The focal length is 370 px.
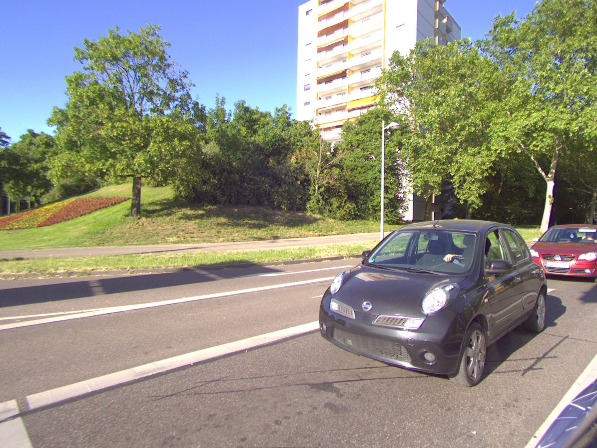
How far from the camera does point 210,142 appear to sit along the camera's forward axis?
33.4 meters

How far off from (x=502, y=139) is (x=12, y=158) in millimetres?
40211

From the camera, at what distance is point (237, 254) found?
46.5 ft

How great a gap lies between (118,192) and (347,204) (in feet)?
62.8

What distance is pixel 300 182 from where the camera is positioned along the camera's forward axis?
2970cm

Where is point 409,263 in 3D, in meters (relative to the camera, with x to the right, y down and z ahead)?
(1.65, 0.56, 5.60)

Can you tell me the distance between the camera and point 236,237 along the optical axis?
2113cm

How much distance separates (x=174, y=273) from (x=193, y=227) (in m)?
12.2

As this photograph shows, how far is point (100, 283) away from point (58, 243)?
488 inches

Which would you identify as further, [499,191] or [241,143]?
[499,191]

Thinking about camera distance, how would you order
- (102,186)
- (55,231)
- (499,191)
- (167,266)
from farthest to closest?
1. (499,191)
2. (102,186)
3. (55,231)
4. (167,266)

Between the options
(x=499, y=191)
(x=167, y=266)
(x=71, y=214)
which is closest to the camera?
(x=167, y=266)

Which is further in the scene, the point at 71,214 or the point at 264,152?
the point at 264,152

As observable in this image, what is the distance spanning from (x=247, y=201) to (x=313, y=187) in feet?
17.8

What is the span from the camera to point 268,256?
1352cm

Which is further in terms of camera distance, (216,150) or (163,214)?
(216,150)

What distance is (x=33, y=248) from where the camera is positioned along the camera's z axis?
17.2 metres

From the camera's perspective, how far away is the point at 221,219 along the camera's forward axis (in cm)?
2397

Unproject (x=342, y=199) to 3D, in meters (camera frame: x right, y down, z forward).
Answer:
(3.58, -1.93, 30.37)

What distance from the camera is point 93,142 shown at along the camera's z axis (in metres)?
20.8

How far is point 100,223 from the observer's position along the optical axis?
2217 cm

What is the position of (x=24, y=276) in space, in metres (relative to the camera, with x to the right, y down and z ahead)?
(-7.22, 1.34, 9.49)

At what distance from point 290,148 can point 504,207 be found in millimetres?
35153
